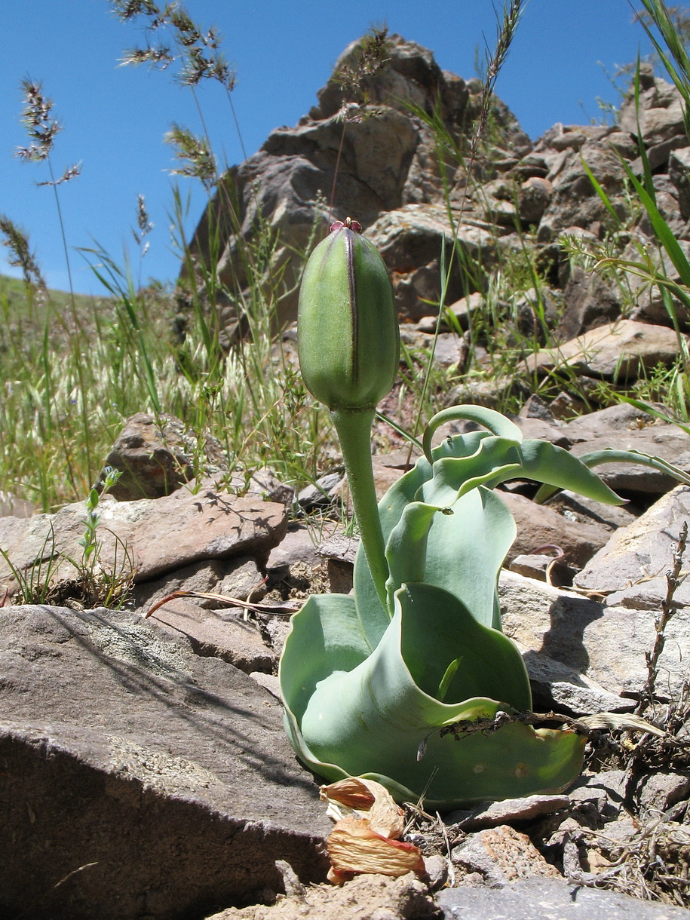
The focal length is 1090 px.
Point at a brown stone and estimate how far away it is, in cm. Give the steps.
Position in the image: (160, 457)
Edge pixels: (105, 465), (222, 449)
Apparent span = sqrt((222 - 105)^2 + (465 - 449)^2) = 118 px
Real span ≈ 8.4 cm
Distance = focal length * real span / apparent span = 1090 * 8.4 / 118 = 77.6 cm
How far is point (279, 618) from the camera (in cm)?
59.7
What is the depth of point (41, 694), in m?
0.45
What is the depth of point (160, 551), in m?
0.65
